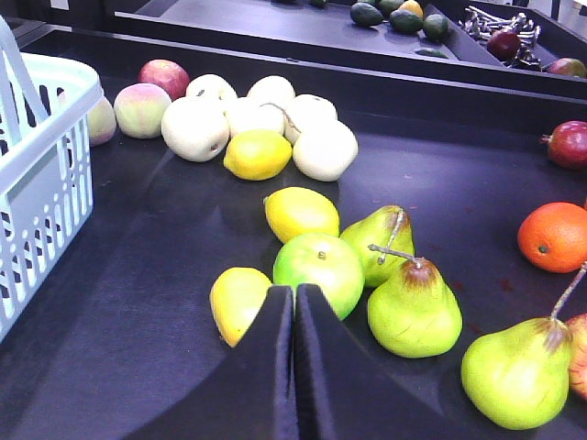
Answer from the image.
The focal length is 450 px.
Where do I need to move, side to side and up and down, to be pointing at the basket at <49, 93>?

22.8cm left / 1.4cm up

Robot, how far forward along the tool axis is the basket at <49, 93> from your fingertips?

34.9cm

